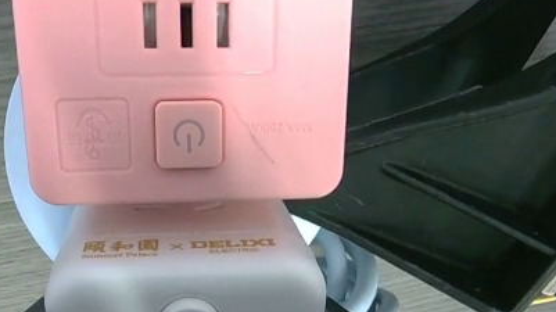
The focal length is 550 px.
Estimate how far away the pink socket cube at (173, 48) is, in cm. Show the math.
Real size ~ 5.8 cm
Endpoints: (17, 48), (348, 48)
Size in the image = 348 - 17 = 331 px
Distance from the camera = focal length * real size / size in the image = 550 * 5.8 / 331 = 9.6 cm
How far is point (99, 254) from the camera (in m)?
0.10
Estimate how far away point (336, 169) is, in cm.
10.2
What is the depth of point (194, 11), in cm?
9.1
